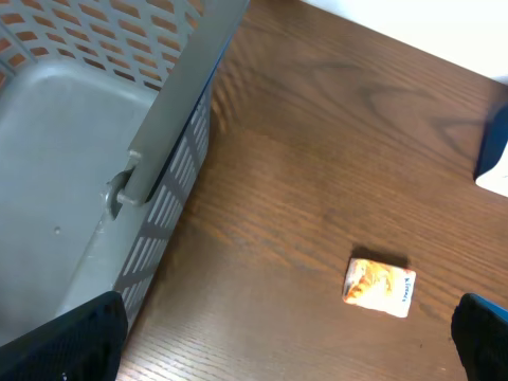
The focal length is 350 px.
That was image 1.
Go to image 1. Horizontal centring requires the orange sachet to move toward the left.
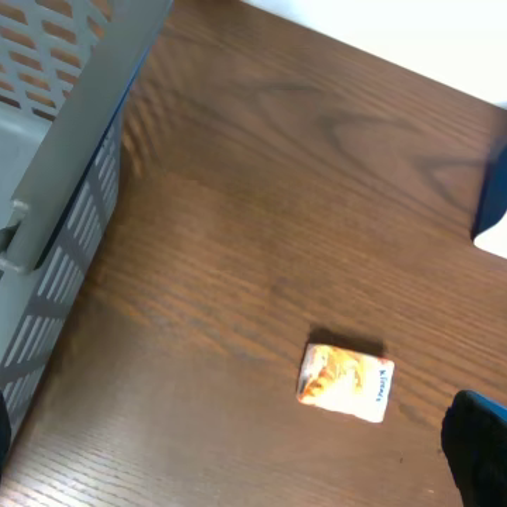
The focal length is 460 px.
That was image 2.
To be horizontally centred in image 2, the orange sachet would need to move left.
